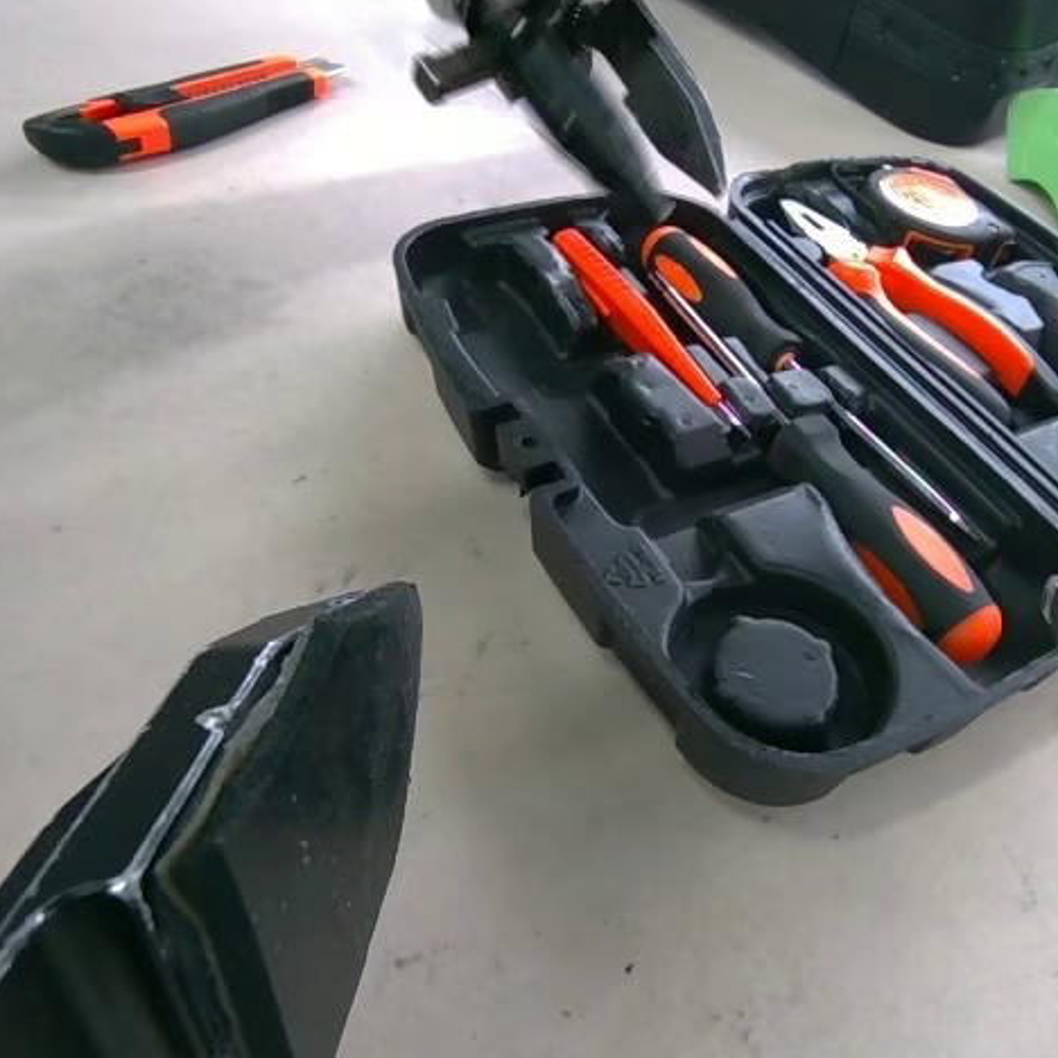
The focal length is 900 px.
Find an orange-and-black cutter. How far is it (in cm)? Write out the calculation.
Pixel: (177, 107)
Edge pixels: (37, 150), (335, 76)
Size in the image = √((335 - 37)² + (150 - 76)²) = 307 px
Physical size ≈ 13.8 cm
Distance = focal length · physical size / size in the image = 900 · 13.8 / 307 = 40.5 cm
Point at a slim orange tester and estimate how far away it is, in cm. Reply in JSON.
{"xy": [622, 308], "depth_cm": 31.2}
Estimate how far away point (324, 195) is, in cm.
37.0
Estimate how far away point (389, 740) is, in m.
0.088
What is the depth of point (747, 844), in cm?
21.1
